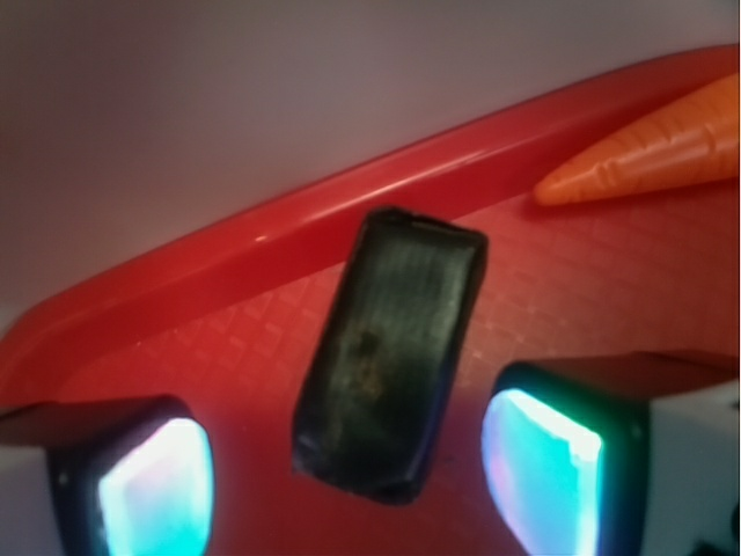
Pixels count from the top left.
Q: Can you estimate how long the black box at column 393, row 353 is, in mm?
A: 46 mm
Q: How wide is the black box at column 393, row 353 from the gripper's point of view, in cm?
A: 2 cm
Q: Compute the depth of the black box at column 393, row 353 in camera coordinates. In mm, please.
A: 62 mm
